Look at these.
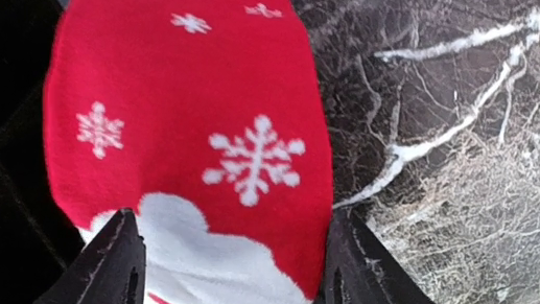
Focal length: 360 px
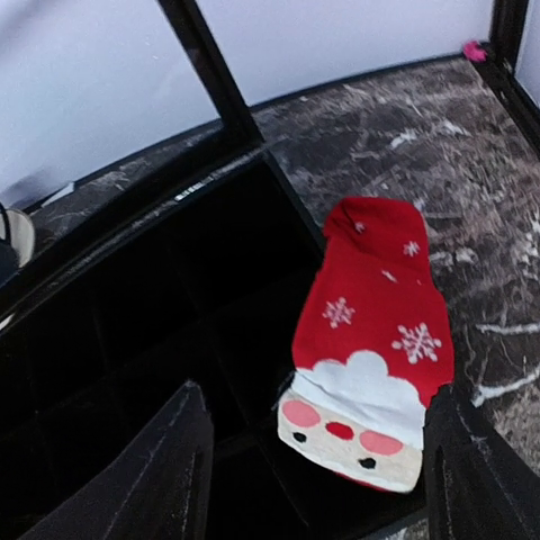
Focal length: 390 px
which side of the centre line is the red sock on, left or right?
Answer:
right
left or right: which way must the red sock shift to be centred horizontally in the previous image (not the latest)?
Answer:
right
